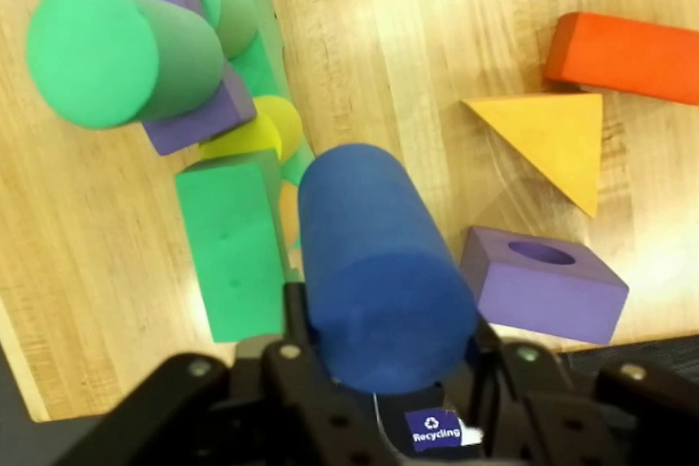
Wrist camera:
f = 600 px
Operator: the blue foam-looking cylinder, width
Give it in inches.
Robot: Something like 1.4 in.
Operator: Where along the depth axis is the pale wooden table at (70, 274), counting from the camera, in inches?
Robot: 19.1 in.
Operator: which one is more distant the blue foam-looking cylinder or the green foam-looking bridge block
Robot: I think the green foam-looking bridge block.
